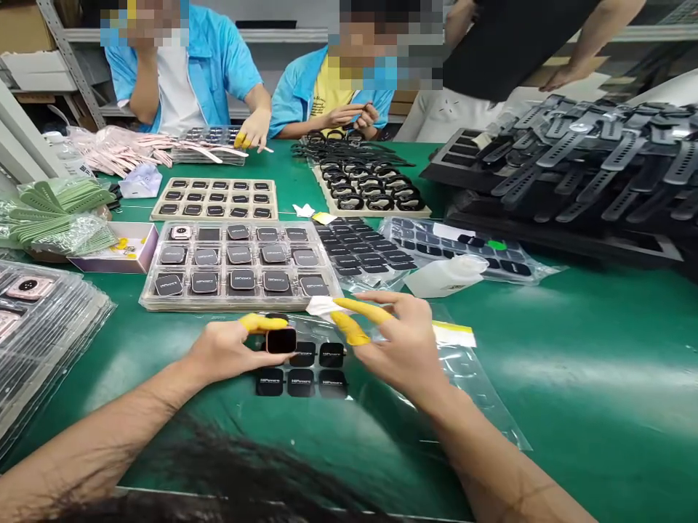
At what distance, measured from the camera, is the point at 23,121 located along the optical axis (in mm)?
205

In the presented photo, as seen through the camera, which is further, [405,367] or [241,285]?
[241,285]

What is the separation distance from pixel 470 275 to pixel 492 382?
19.3cm

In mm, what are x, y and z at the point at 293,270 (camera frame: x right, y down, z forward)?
(-81, 19, 383)

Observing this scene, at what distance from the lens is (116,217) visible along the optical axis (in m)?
0.373

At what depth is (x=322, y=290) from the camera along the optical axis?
38.0 cm

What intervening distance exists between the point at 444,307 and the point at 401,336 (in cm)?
24.5

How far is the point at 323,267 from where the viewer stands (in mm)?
414

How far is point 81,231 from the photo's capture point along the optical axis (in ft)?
0.723

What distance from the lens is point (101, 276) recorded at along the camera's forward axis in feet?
0.884

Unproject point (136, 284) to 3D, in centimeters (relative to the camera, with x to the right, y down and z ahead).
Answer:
(-33.6, 5.2, 28.8)

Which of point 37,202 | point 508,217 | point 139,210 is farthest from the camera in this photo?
point 508,217

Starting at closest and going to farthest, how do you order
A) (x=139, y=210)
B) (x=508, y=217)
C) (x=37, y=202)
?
(x=37, y=202) < (x=139, y=210) < (x=508, y=217)

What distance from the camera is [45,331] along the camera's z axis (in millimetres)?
131

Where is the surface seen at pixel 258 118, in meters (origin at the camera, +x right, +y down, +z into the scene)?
(-0.231, -0.538, 0.637)

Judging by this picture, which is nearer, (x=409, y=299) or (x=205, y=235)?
(x=409, y=299)

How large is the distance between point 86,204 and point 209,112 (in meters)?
0.774

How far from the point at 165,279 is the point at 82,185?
305 millimetres

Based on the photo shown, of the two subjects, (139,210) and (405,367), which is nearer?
(405,367)

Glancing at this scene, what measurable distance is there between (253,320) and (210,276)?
13.1cm

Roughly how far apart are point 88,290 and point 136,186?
40.7 cm

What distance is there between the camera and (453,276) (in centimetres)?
46.6

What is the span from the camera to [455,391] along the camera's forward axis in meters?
0.306
